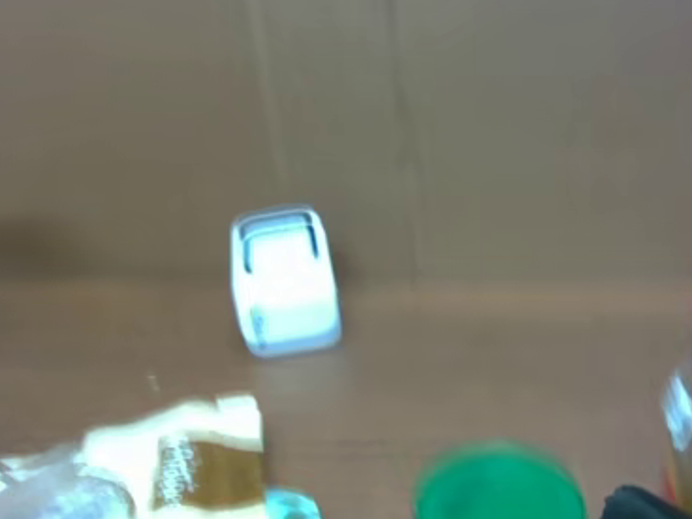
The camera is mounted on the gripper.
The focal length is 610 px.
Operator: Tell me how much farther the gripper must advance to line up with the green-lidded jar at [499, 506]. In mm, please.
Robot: 107
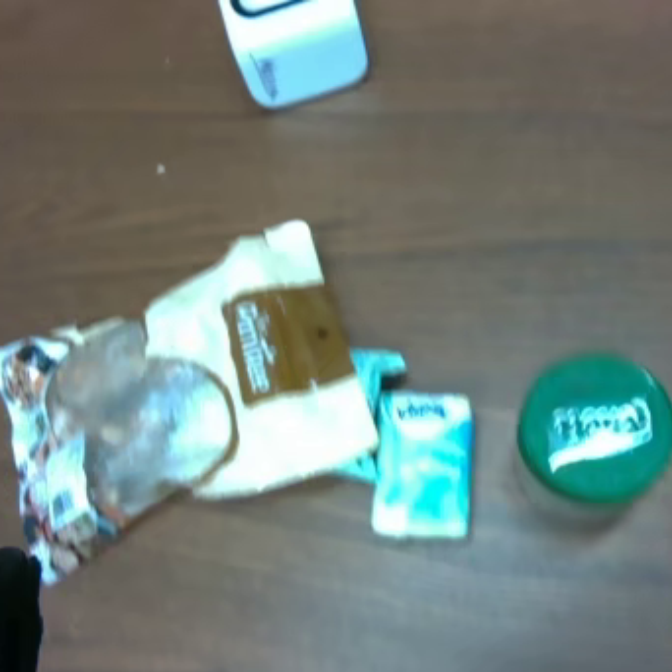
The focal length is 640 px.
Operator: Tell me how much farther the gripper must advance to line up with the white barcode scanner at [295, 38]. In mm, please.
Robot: 409
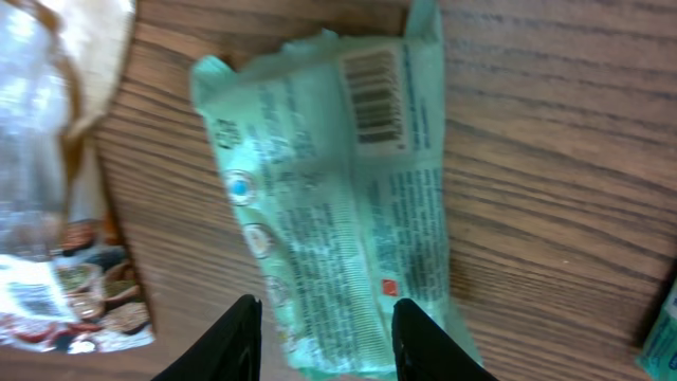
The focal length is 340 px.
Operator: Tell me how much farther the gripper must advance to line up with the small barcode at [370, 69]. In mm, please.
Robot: 28
